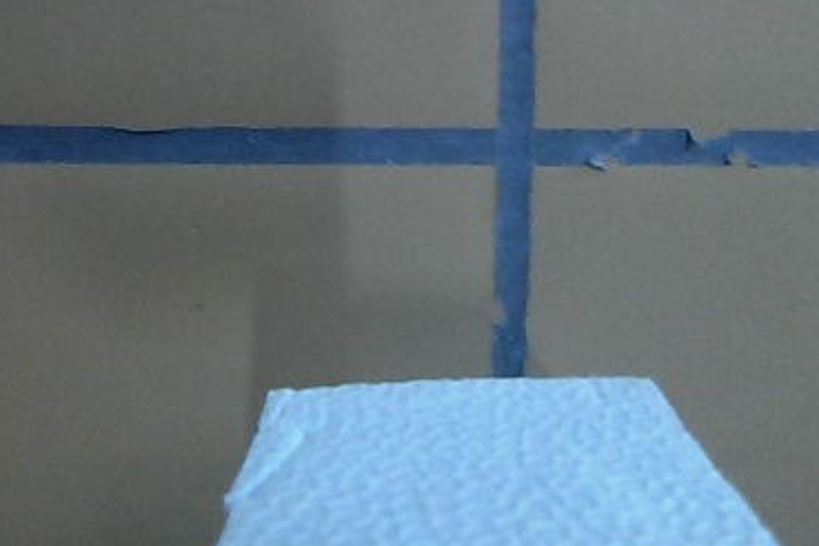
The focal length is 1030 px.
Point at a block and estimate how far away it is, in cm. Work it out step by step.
Pixel: (518, 516)
Edge pixels: (229, 516), (755, 516)
Size in pixels = 755 - 229 = 526 px
Real size ≈ 7.7 cm
Distance from the camera = focal length · real size / size in pixels = 1030 · 7.7 / 526 = 15.1 cm
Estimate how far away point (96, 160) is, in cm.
26.3
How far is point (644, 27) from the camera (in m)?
0.275
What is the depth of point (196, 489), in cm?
26.9
